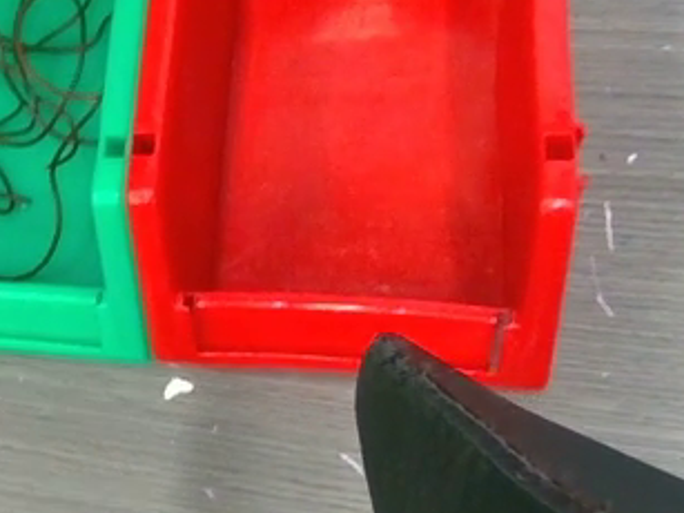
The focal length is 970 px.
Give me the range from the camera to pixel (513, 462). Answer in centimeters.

~9.8cm

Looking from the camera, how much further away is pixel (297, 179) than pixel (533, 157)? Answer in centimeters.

~7.3cm

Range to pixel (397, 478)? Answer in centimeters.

~13.4cm

